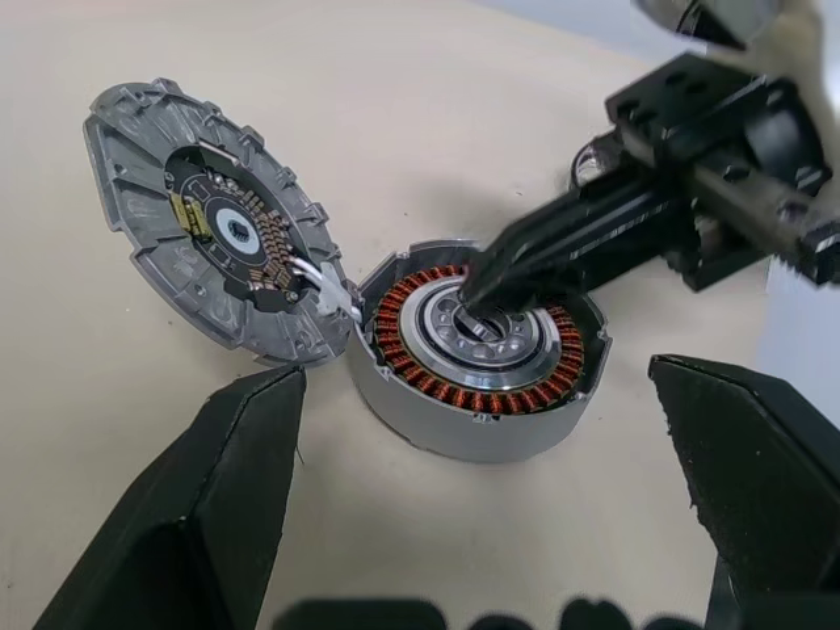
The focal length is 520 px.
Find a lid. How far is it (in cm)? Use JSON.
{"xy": [234, 246], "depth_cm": 12.6}
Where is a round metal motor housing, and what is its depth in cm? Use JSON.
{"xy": [439, 427], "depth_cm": 14.1}
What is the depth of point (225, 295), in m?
0.108
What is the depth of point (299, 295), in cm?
14.0
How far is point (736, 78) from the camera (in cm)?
12.9
